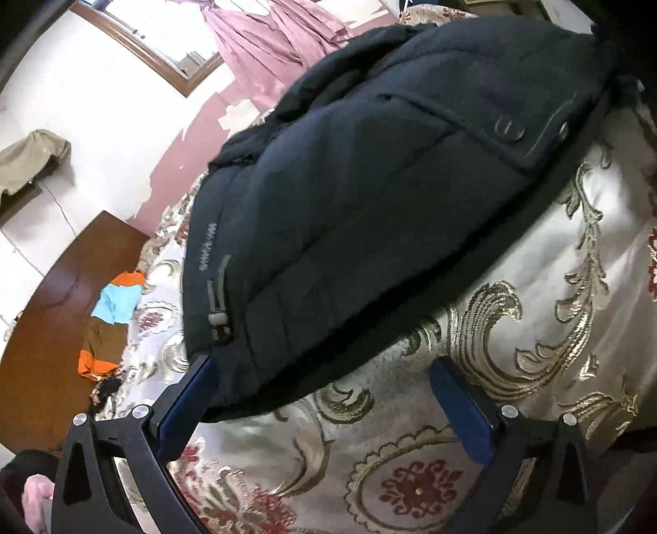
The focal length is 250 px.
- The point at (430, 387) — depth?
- Approx. 10.6cm.
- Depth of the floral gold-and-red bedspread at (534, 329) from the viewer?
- Approx. 8.5cm.
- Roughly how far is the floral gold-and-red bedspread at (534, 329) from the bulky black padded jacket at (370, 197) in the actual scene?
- Approx. 9.7cm.
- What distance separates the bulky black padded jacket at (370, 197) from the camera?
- Approx. 10.0cm.
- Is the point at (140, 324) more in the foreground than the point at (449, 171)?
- Nope.
